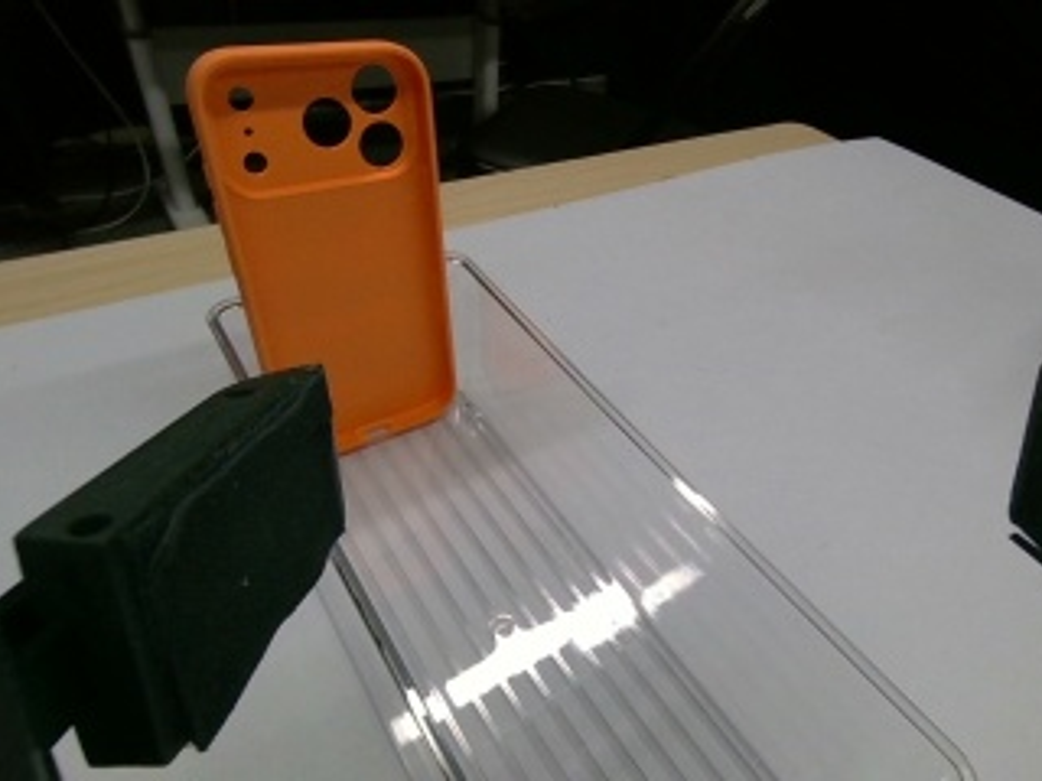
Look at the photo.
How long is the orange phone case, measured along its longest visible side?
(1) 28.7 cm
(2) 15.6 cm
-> (2) 15.6 cm
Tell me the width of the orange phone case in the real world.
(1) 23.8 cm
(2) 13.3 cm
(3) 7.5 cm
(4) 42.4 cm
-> (3) 7.5 cm
